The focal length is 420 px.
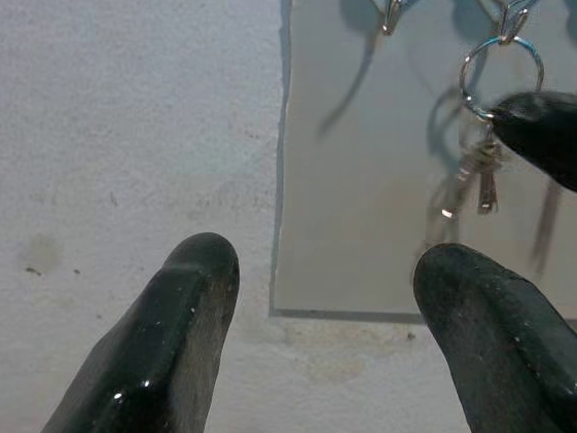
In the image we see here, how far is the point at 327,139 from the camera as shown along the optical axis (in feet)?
0.770

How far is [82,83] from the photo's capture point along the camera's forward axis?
9.05 inches

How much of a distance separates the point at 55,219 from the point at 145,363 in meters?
0.231

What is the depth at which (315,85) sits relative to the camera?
226mm

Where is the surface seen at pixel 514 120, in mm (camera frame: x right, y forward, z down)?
(85, 157, -36)

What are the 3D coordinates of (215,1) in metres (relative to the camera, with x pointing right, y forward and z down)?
(-0.038, 0.217, -0.110)

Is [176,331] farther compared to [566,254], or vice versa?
[566,254]

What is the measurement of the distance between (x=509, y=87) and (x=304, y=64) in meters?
0.109

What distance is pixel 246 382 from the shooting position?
29.1cm

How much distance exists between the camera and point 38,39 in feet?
0.732

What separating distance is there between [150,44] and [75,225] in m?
0.116

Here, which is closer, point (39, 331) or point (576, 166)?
point (576, 166)

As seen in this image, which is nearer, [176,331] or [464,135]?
[176,331]

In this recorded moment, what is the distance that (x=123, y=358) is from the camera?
5.9cm

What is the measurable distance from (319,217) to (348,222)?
1.7 cm

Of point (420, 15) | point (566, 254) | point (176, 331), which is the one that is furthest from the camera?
point (566, 254)

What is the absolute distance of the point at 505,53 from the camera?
0.216 meters

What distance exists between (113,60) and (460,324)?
0.717 ft

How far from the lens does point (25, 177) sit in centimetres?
24.6

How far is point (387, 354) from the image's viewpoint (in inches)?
11.19

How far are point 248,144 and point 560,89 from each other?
0.559 ft

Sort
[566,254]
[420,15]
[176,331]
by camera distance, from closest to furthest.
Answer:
[176,331], [420,15], [566,254]

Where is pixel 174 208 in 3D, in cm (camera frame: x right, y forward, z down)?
(-6.8, 25.1, -0.5)
